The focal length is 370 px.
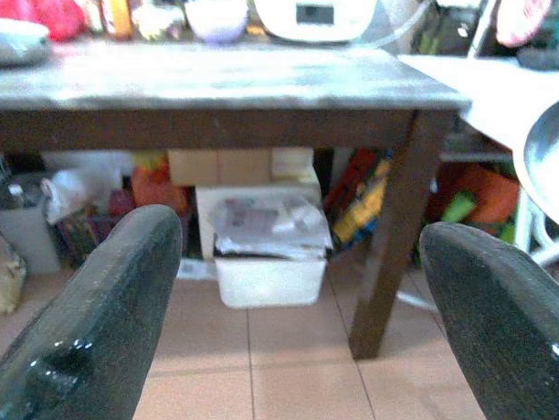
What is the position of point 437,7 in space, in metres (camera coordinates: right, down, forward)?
(0.427, -0.544, 0.991)

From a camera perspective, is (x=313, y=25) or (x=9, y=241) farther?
(x=9, y=241)

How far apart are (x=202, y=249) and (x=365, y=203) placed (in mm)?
559

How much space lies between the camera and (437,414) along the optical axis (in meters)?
0.879

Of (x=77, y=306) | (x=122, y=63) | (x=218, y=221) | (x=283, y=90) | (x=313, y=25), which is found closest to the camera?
(x=77, y=306)

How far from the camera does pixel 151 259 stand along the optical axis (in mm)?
78

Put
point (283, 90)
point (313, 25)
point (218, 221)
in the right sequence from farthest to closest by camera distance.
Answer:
point (218, 221)
point (313, 25)
point (283, 90)

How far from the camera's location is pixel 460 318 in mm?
83

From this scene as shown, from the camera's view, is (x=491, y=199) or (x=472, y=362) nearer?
(x=472, y=362)

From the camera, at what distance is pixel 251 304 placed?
1.099m

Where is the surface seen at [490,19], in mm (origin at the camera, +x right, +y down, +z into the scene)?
(476, -428, 829)

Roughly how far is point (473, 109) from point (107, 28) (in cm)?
77.4

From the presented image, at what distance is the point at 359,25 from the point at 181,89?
522mm

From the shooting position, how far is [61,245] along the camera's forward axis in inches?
46.80

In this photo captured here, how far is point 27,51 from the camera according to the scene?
587mm

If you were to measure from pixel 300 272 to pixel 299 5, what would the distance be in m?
0.661

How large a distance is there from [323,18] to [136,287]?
3.001ft

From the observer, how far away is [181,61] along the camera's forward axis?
2.241 ft

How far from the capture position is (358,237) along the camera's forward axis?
112.8 cm

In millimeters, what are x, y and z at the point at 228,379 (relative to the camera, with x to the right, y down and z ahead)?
(-125, 420, 929)

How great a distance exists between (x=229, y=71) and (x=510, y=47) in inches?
26.53

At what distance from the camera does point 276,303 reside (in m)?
1.104

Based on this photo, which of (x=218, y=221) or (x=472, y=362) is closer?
(x=472, y=362)
